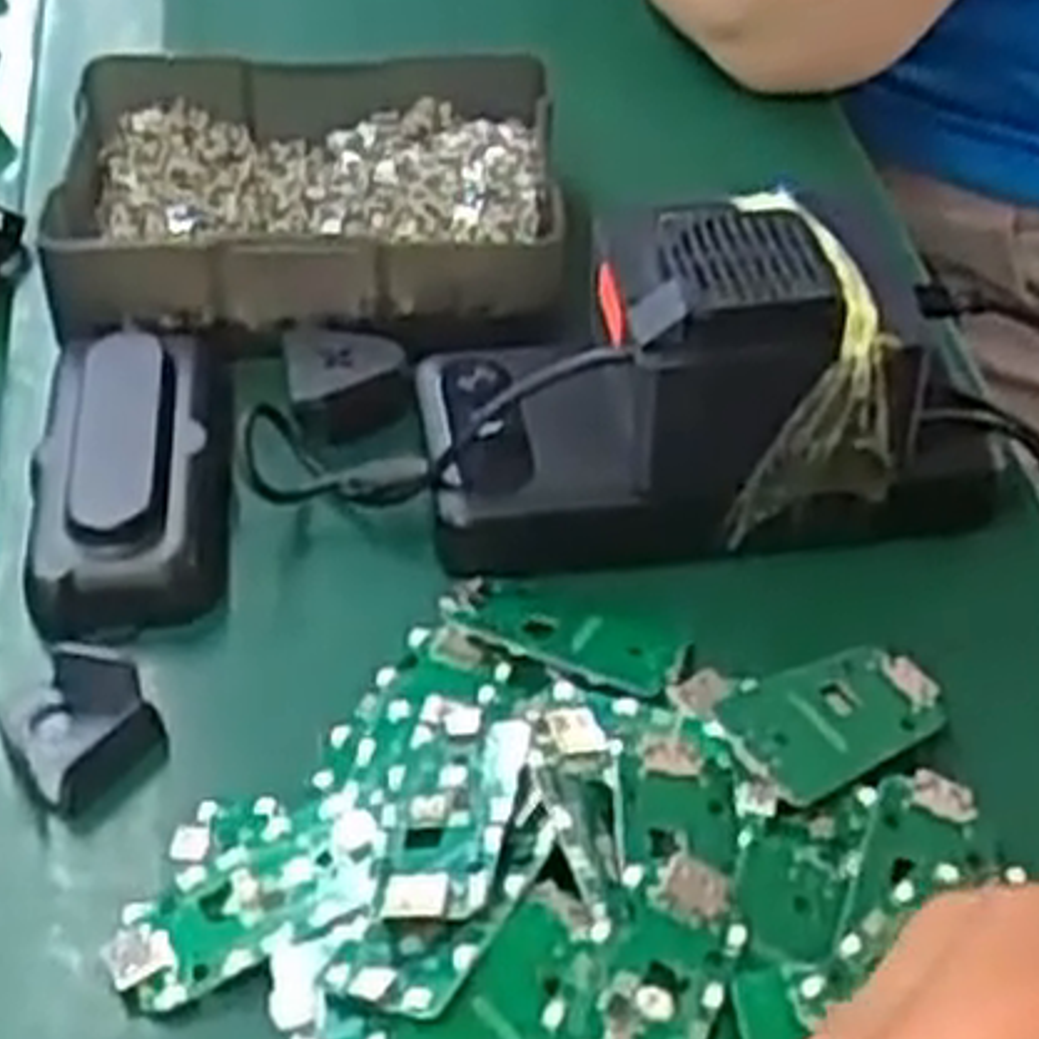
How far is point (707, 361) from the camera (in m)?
0.477
